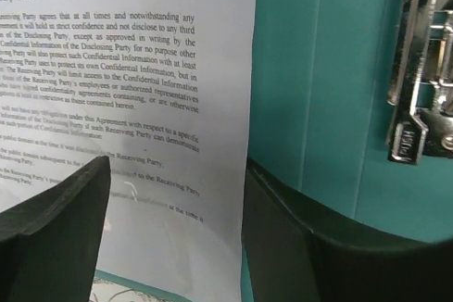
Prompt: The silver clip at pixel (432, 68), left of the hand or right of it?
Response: right

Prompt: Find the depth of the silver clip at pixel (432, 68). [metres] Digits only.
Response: 0.112

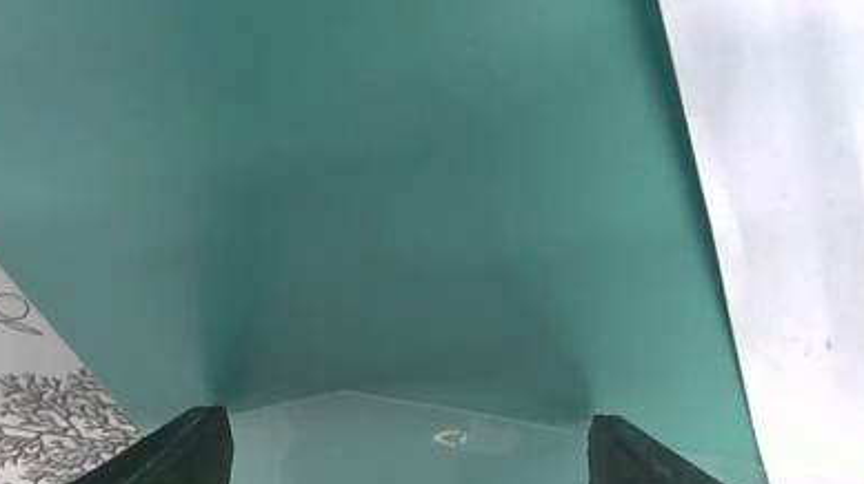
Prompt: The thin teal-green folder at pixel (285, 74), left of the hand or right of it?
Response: left

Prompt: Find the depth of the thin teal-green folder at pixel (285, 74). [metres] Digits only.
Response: 0.111

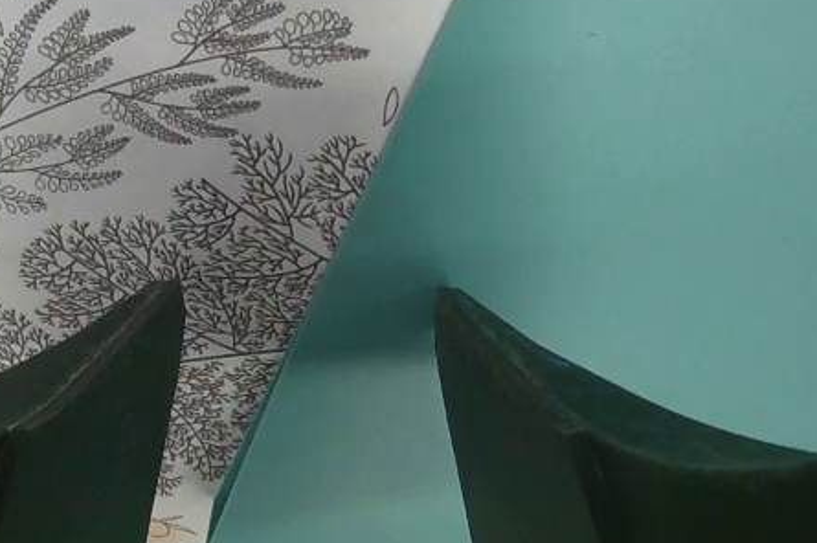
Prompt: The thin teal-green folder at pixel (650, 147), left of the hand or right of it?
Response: right

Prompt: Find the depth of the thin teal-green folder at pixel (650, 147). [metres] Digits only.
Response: 0.133

